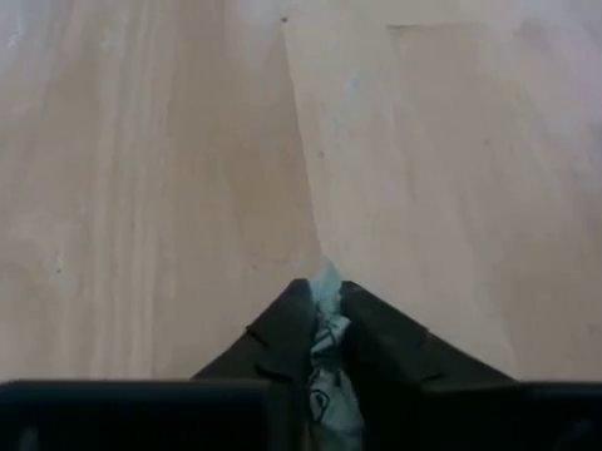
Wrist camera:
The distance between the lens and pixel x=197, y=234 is 12.0 centimeters.
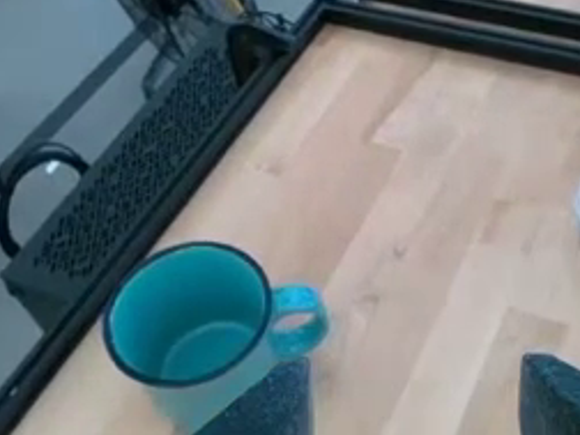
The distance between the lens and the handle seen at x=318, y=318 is 53.5 centimeters.
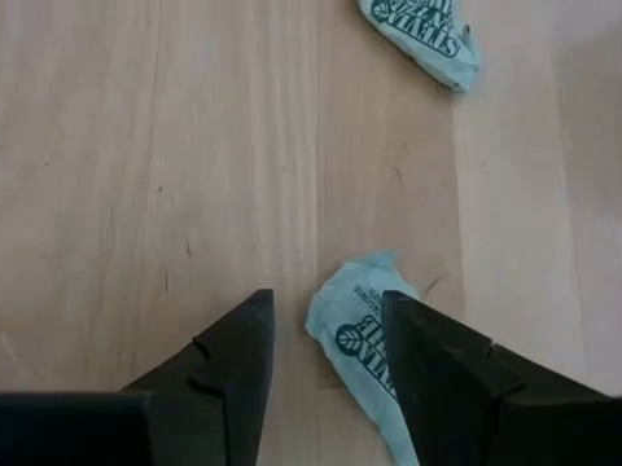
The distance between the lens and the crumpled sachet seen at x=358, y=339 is 11.3 centimeters.
